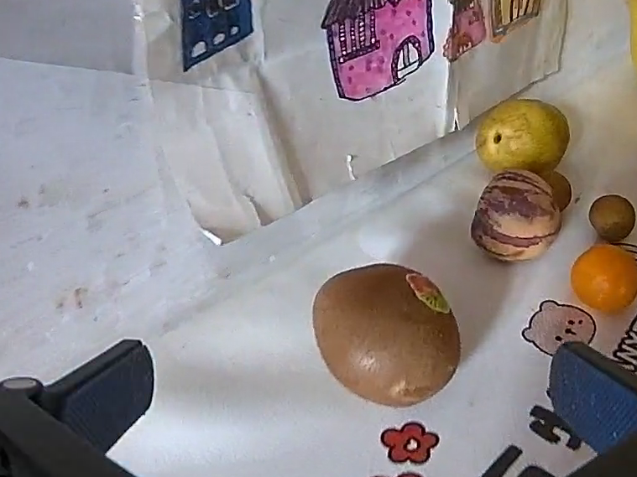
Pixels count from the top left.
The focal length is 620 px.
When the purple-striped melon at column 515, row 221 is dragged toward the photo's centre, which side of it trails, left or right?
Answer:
right
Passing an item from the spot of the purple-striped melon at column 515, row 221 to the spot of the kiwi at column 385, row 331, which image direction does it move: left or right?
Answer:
left
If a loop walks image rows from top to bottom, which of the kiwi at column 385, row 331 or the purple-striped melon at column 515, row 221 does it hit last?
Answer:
the kiwi
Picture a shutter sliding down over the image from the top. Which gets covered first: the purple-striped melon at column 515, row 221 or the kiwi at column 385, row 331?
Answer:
the purple-striped melon
